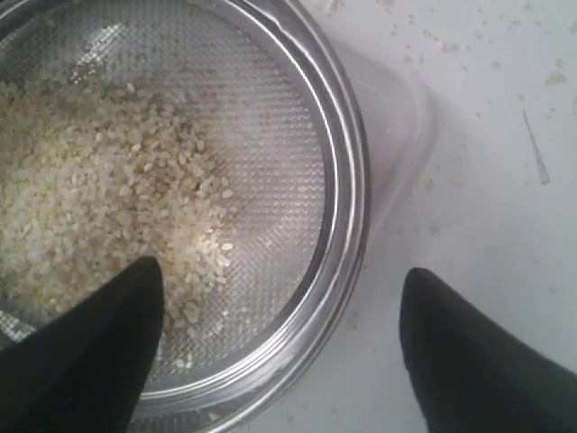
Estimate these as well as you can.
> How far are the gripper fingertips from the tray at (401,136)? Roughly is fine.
0.13 m
